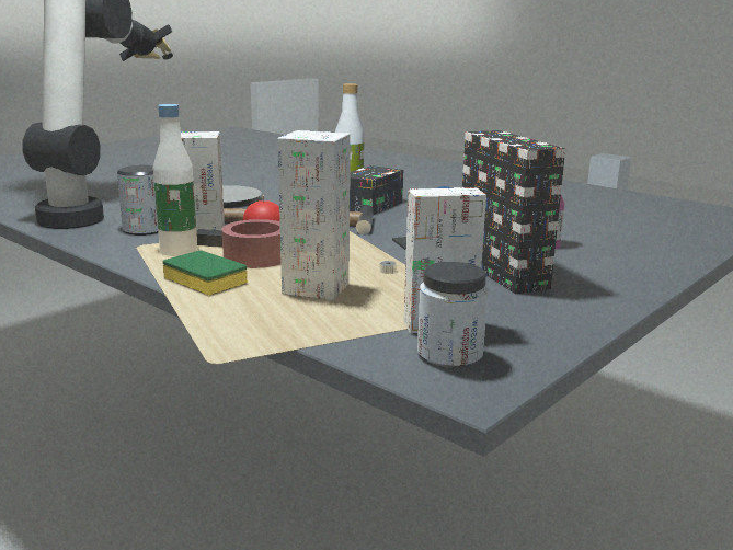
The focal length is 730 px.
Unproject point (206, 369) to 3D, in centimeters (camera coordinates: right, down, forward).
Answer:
(-51.3, 30.4, 234.7)

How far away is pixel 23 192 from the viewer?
5.102ft

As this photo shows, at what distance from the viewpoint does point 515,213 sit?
998mm

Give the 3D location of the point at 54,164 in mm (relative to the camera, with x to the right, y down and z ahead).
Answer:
(-544, -192, 1271)

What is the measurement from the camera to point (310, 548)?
5.149 feet

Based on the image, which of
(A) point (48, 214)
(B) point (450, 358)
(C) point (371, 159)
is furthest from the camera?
(C) point (371, 159)

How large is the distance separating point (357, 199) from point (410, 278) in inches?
22.47

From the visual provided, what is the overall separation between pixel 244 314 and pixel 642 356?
191.2 centimetres

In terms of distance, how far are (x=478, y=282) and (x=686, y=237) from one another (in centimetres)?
69.3

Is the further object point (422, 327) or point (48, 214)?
point (48, 214)

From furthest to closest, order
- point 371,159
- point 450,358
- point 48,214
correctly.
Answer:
point 371,159, point 48,214, point 450,358

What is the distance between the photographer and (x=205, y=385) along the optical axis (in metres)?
2.250

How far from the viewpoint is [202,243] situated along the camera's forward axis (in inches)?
47.54

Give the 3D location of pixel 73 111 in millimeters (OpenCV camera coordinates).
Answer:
(-510, -286, 1273)

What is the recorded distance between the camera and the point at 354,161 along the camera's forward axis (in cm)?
151.1

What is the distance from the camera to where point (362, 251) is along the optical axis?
1194 millimetres

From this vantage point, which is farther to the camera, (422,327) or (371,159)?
(371,159)

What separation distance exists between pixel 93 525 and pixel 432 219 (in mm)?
1210

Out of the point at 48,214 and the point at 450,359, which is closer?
the point at 450,359

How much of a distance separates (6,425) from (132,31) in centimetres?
120.4

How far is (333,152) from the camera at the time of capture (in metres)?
0.921

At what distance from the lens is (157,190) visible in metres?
1.129

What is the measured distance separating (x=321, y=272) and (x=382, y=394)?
26.2 centimetres
